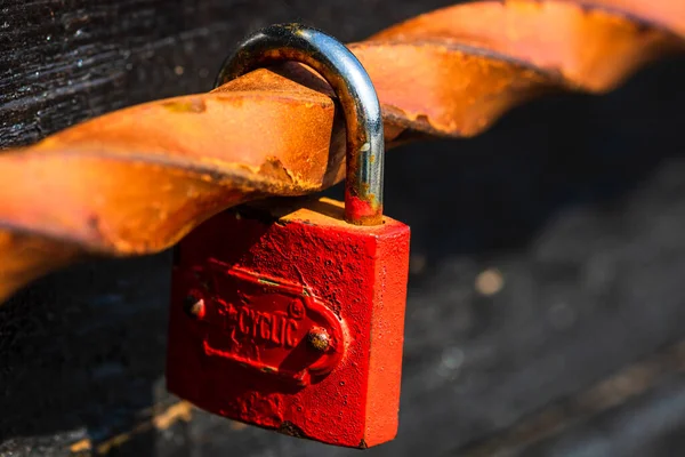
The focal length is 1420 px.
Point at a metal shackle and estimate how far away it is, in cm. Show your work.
Pixel: (347, 97)
Opposite edges: (276, 24), (381, 221)
Apparent size = sqrt((381 - 276)^2 + (221 - 24)^2) = 223 px
Actual size ≈ 3.7 cm
Distance = focal length * actual size / apparent size = 1420 * 3.7 / 223 = 23.6 cm
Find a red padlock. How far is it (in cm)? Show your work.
Pixel: (297, 286)
Opposite edges: (283, 430), (324, 35)
Apparent size = sqrt((324 - 283)^2 + (430 - 35)^2) = 397 px
Actual size ≈ 6.9 cm
Distance = focal length * actual size / apparent size = 1420 * 6.9 / 397 = 24.7 cm
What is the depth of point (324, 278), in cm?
24.5
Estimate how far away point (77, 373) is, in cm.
30.6
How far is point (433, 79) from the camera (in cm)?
25.8
